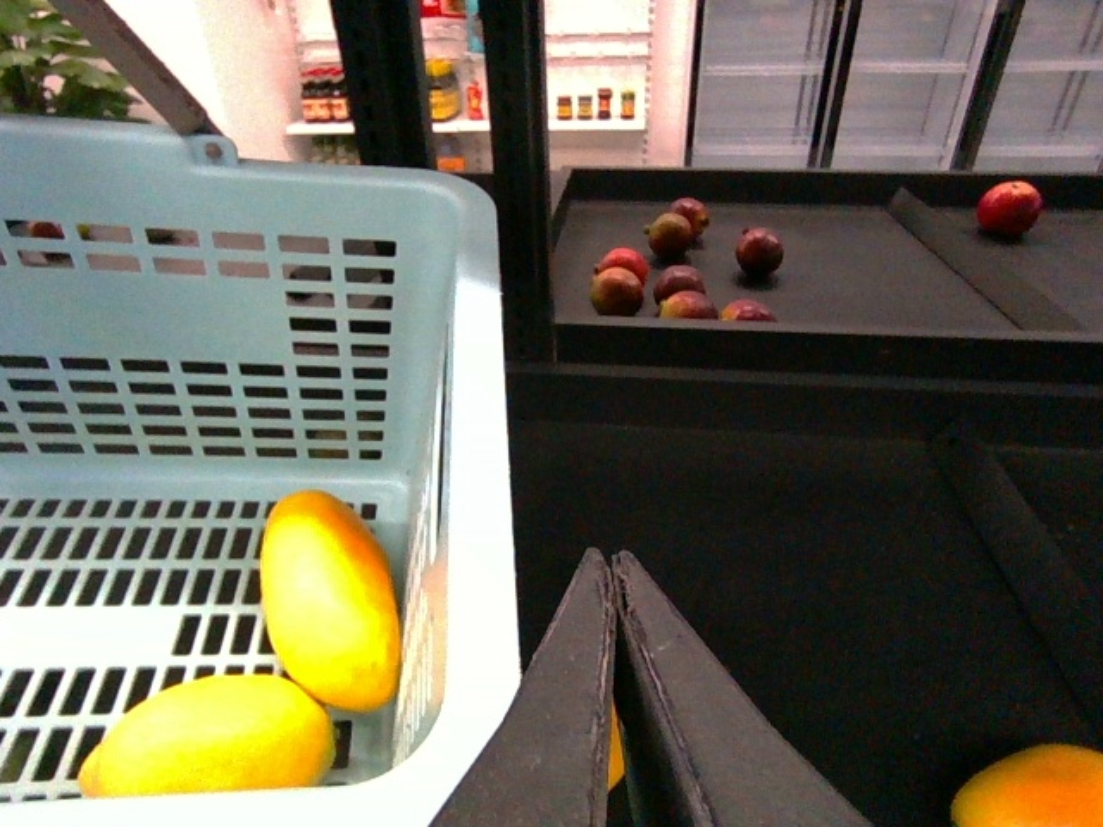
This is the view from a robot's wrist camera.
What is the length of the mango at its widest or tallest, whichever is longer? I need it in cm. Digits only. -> 11.1
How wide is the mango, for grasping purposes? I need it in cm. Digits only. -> 5.9
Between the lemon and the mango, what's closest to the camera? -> lemon
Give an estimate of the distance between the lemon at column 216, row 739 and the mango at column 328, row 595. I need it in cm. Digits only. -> 7.0
